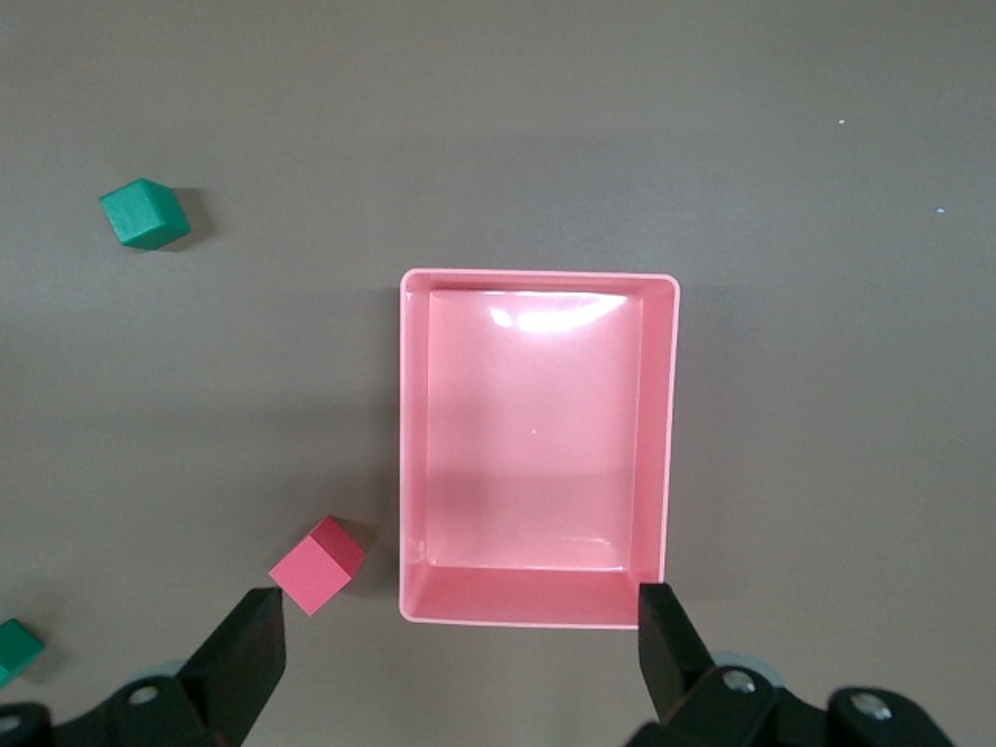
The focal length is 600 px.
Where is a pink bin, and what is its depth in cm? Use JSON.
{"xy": [537, 374], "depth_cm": 62.3}
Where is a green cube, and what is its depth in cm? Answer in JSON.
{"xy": [143, 210], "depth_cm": 56.5}
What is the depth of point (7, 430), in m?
0.65
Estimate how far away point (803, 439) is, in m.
0.62
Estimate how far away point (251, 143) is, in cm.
60.5
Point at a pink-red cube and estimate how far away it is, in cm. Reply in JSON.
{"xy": [319, 567], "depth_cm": 59.0}
